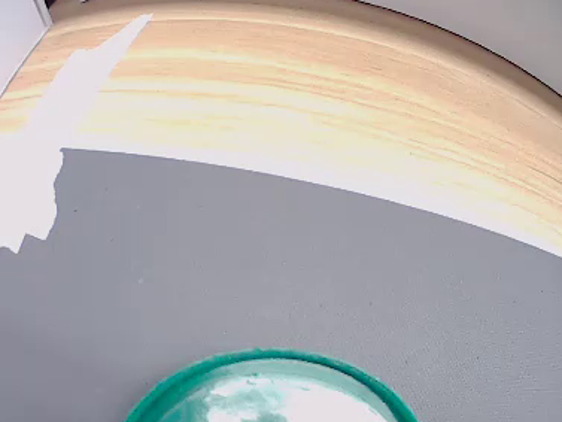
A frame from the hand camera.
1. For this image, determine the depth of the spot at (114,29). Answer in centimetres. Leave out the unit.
15.1
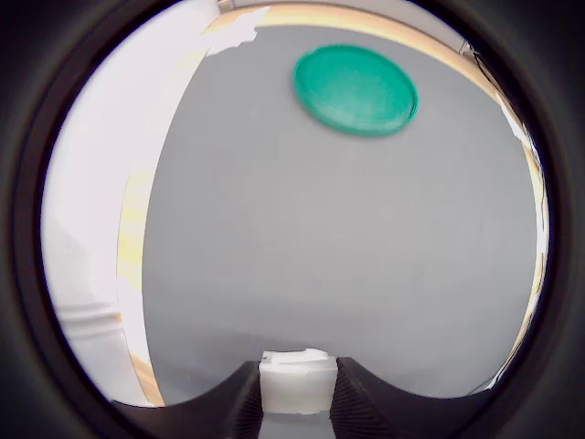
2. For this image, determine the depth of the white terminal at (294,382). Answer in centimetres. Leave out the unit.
7.1
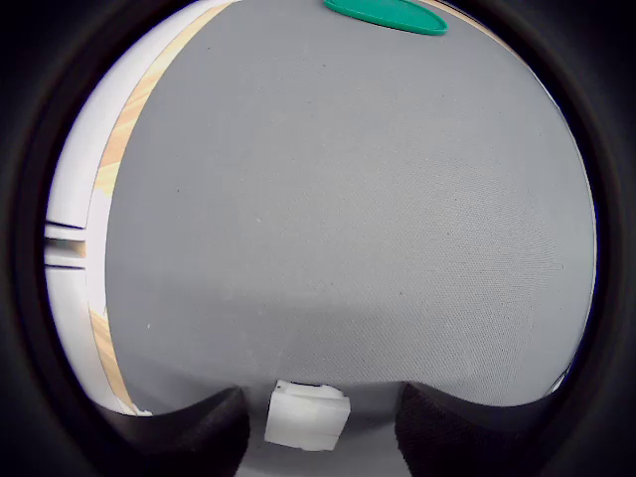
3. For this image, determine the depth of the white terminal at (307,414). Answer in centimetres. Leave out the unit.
7.0
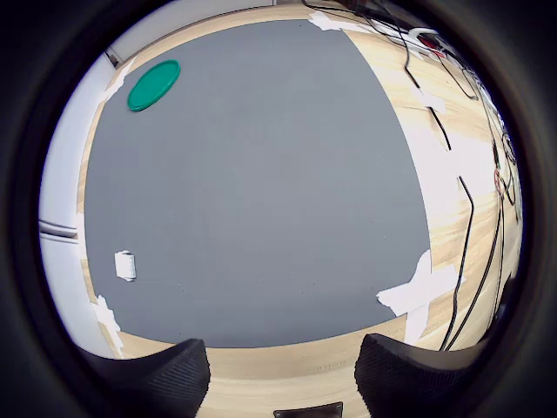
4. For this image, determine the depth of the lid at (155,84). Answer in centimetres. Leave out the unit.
21.3
